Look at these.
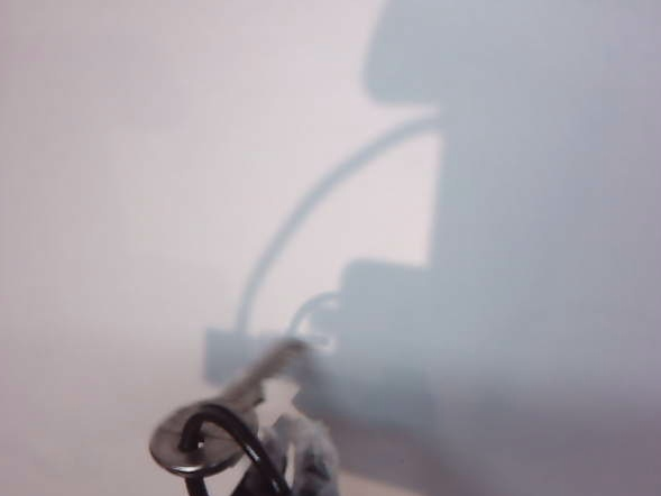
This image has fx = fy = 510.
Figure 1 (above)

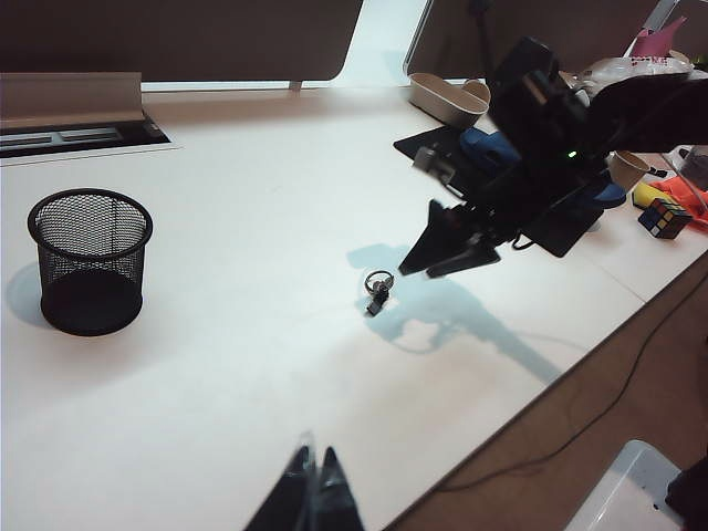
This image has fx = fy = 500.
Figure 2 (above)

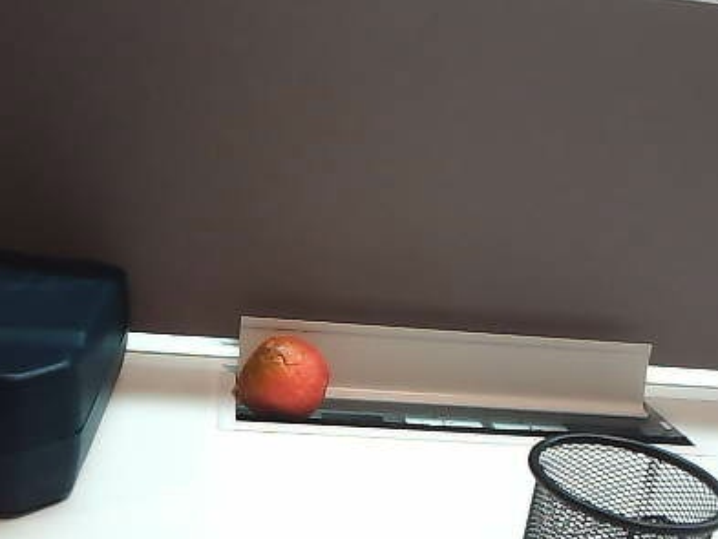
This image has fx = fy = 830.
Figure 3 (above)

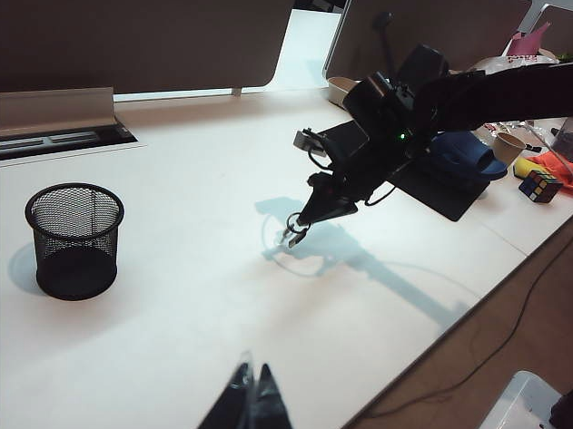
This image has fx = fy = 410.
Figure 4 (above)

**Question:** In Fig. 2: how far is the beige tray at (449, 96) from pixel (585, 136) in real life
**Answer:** Around 0.766 metres.

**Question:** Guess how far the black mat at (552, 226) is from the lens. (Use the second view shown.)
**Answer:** Around 0.887 metres.

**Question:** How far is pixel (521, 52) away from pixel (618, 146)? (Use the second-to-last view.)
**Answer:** Around 0.120 metres.

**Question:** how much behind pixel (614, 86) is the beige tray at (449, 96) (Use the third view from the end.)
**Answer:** Around 0.739 metres.

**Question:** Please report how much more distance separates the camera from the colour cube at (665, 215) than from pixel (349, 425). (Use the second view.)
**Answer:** Around 0.541 metres.

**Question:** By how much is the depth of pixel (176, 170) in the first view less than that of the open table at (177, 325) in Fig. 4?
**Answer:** 0.307 metres.

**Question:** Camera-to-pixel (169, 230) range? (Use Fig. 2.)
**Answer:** Around 0.578 metres.

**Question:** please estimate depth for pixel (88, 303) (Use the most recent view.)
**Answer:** Around 0.461 metres.

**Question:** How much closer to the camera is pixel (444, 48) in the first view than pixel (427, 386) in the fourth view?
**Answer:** 1.047 metres.

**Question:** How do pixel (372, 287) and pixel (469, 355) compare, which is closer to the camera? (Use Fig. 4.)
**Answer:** Pixel (372, 287).

